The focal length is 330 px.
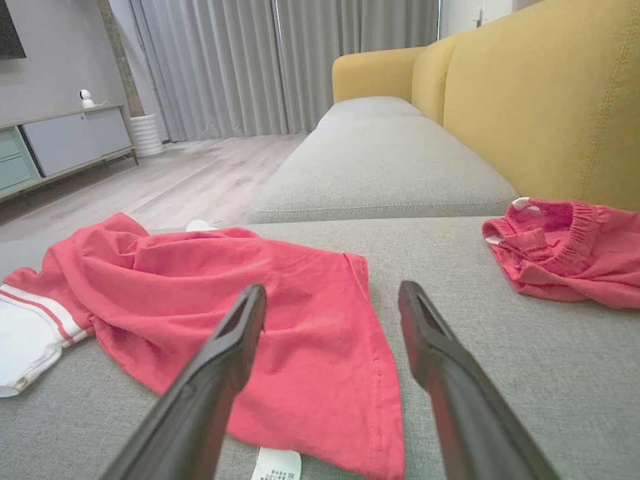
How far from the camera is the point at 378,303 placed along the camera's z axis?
26.8 cm

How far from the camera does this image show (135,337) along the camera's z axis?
247 millimetres

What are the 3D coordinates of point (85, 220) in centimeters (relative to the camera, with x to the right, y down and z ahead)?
(-124.0, -10.3, 175.6)

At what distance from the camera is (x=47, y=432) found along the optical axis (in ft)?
0.639

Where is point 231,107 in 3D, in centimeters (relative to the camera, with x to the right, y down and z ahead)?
(-96.4, -145.0, 372.6)

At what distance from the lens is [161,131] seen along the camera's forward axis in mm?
3923

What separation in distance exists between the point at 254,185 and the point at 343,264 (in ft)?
6.026

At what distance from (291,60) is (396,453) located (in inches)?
150.02

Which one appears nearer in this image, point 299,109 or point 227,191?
point 227,191

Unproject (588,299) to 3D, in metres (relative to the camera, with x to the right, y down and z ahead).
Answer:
(0.213, 0.046, 0.247)

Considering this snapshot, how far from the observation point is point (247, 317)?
92 millimetres

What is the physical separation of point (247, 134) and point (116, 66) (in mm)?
1322

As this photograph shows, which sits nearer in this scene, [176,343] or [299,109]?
[176,343]

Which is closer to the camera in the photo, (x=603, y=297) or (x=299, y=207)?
(x=603, y=297)

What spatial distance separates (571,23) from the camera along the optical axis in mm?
527

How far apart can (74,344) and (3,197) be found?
2.248 m

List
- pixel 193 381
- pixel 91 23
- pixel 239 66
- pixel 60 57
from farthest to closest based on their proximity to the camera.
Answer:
1. pixel 239 66
2. pixel 91 23
3. pixel 60 57
4. pixel 193 381

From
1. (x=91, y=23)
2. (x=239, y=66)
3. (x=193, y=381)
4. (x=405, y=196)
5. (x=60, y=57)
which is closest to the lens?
(x=193, y=381)

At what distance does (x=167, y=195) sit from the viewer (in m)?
1.996

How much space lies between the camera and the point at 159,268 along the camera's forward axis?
263 mm

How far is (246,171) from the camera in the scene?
93.09 inches

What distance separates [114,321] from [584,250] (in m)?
0.368

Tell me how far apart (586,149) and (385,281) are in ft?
1.421
